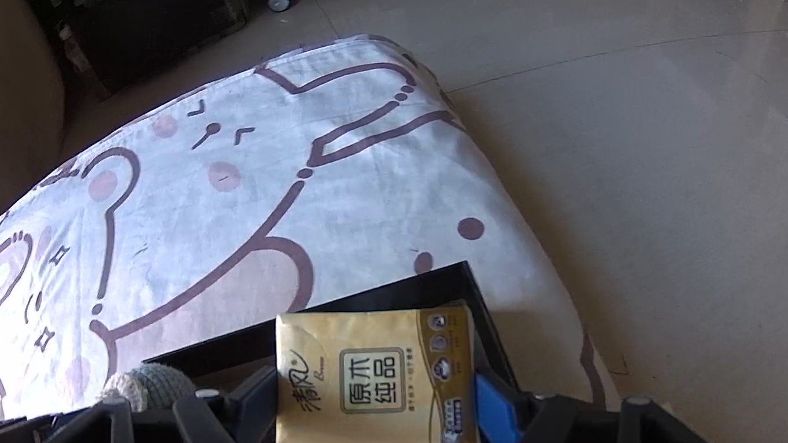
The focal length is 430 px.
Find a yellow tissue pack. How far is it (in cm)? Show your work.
Position in the image: (377, 383)
Opposite edges: (278, 387), (473, 378)
Apparent size = √((473 − 278)² + (387 − 378)²) = 195 px
Actual size ≈ 5.8 cm
Depth = focal length × actual size / apparent size = 430 × 5.8 / 195 = 12.8 cm
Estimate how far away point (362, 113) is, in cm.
38.6
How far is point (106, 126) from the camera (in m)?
0.793
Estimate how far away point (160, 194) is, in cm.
38.8
